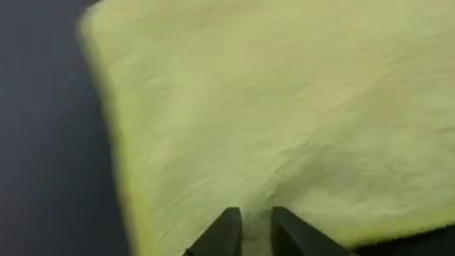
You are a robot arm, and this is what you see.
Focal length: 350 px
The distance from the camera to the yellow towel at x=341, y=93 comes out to 12 cm.
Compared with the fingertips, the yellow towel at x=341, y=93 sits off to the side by 3 cm right.
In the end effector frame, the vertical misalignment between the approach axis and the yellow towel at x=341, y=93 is 4 cm up.
